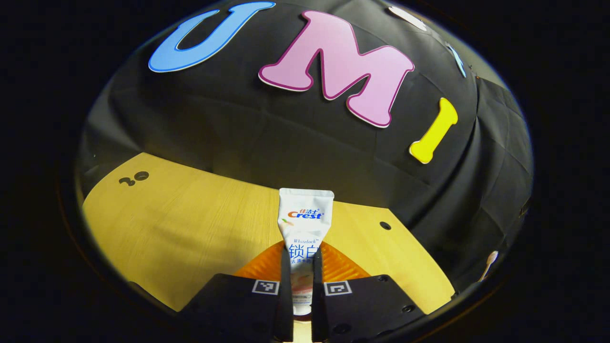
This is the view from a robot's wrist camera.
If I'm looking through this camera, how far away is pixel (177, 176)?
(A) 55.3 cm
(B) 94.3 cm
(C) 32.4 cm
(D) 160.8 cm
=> C
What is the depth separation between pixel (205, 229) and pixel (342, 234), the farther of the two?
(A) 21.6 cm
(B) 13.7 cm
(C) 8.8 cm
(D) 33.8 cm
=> B
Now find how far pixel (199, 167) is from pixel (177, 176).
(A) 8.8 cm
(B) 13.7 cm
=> A
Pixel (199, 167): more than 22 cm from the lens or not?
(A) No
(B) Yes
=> B
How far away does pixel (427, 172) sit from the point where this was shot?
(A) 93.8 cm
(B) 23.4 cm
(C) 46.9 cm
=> C
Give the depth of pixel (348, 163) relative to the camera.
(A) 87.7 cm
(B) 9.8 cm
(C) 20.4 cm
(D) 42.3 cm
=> D
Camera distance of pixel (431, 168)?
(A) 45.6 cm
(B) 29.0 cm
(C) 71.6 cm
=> A
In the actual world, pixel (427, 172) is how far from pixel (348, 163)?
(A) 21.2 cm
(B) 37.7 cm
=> B
